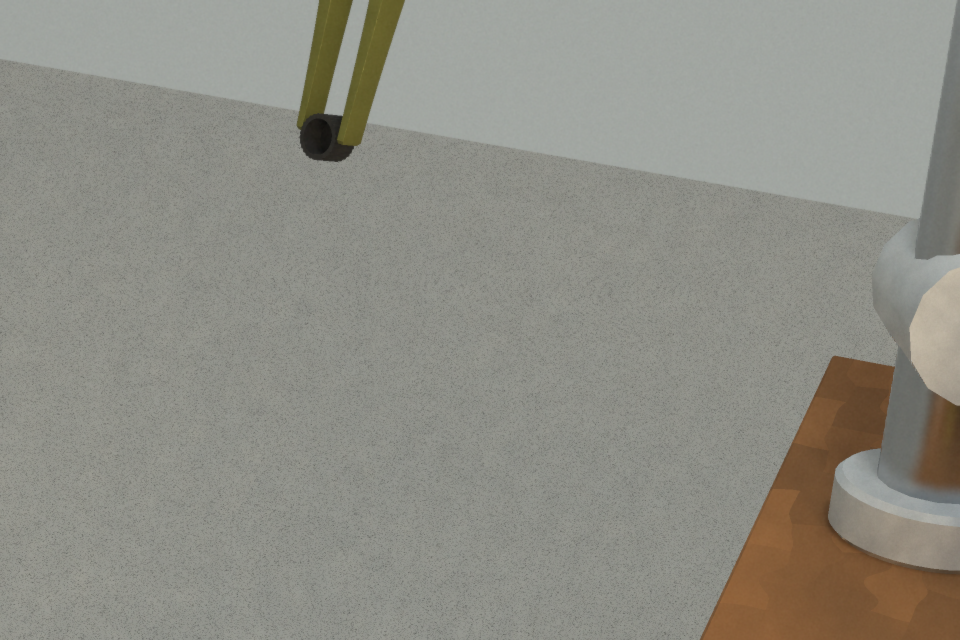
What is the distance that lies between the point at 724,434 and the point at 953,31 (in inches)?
107.92

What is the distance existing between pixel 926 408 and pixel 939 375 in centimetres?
3.4

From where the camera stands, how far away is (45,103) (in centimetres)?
568.5

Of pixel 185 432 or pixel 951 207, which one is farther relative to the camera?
pixel 185 432

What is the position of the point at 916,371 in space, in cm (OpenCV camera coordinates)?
(24.7, 2.9, 150.1)

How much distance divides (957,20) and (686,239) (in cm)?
376.9

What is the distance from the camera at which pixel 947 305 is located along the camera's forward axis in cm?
146.7

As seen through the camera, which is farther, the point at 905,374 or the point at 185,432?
the point at 185,432

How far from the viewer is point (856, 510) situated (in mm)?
1525

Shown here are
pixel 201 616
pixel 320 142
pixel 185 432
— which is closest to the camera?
pixel 320 142

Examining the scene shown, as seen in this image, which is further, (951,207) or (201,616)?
(201,616)

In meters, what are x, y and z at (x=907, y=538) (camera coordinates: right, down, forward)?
(0.243, 0.124, 1.506)

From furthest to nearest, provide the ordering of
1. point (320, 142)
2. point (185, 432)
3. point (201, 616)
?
point (185, 432), point (201, 616), point (320, 142)

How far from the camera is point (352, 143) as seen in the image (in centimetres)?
144.8

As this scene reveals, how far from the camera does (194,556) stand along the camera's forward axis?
3507 mm

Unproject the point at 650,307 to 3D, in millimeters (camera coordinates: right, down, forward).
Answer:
(308, -23, 4776)

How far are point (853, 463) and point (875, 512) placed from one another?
0.194 ft

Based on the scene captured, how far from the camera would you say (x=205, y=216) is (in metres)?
5.011

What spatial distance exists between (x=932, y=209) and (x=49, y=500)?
2.325 m

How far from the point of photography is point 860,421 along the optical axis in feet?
5.728

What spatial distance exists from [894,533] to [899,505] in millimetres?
16

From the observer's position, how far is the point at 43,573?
340.3cm

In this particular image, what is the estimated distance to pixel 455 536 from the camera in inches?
144.48
